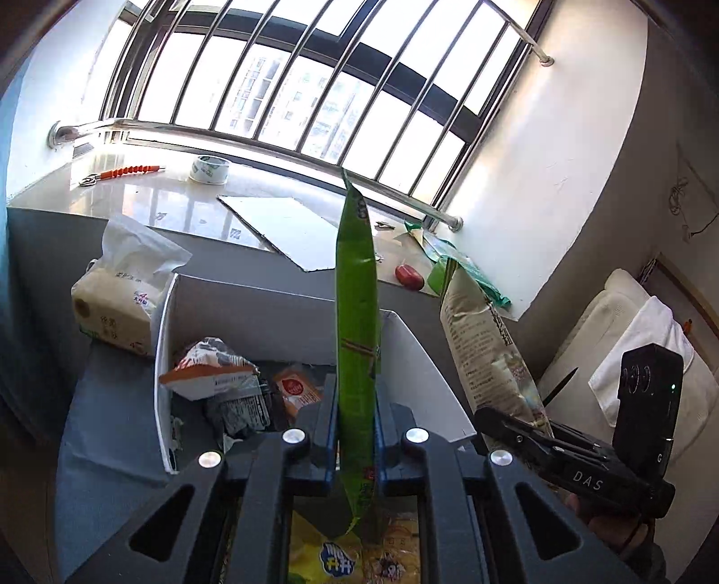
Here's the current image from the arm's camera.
[request] What is the distance between the camera and the spot at <506, 197>? No need to be exact. Answer in a sentence.
[reply] I'd say 746 millimetres.
[request] Next: the spot at <460, 262> or the spot at <240, 496>, which is closer to the camera? Answer in a sentence.
[reply] The spot at <240, 496> is the nearer one.
[request] Which of the two, the green seaweed snack packet at <357, 341> or the spot at <511, 205>, is further from the camera? Answer in a sentence.
[reply] The spot at <511, 205> is more distant.
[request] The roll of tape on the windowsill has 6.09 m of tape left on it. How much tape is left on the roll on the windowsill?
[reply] There is 6.09 m of tape left on the roll.
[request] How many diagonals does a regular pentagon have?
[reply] A regular pentagon has five diagonals.
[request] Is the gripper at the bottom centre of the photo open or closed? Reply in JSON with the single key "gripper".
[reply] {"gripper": "closed"}
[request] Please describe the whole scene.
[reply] A gripper holds a thin green packet upright in front of an open box with several snack packets inside. Behind it is a windowsill with a roll of tape, a flat white sheet and other small items, below a window with metal bars. On the right, a second black device marked DAS holds another bag near a pale chair.
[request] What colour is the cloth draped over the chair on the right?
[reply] The cloth draped over the chair is white.
[request] The spot at <525, 294> closer than the spot at <198, 160>?
[reply] No
